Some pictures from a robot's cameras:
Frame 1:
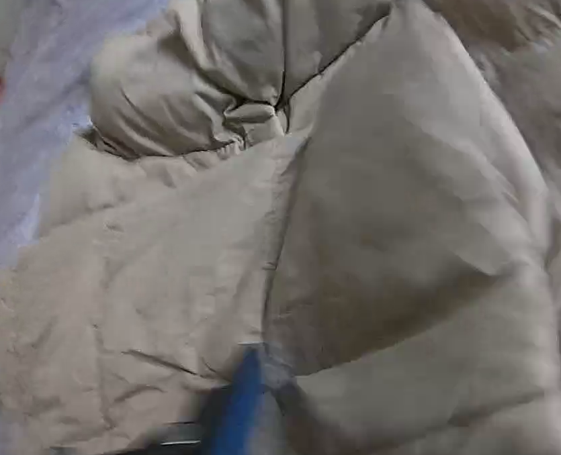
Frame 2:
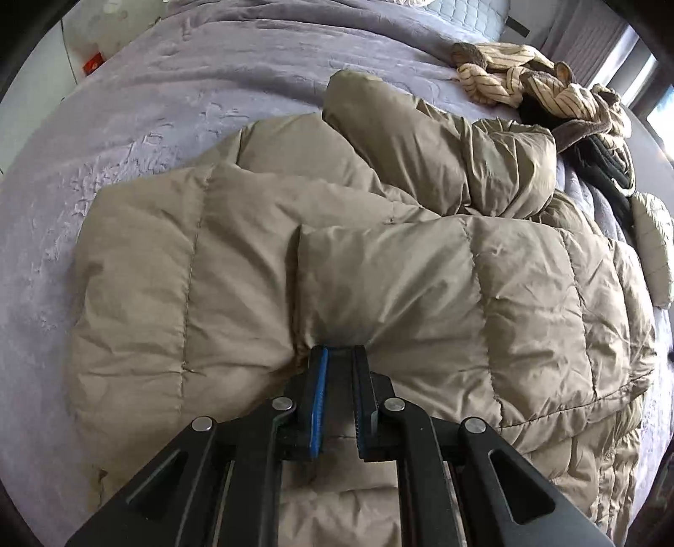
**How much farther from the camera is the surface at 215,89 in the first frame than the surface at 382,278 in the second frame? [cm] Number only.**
13.9

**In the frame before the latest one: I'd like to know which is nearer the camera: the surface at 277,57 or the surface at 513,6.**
surface at 513,6

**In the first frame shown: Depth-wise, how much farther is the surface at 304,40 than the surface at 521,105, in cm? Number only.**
7.5

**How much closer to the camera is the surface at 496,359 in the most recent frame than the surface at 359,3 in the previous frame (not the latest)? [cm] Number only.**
8.2

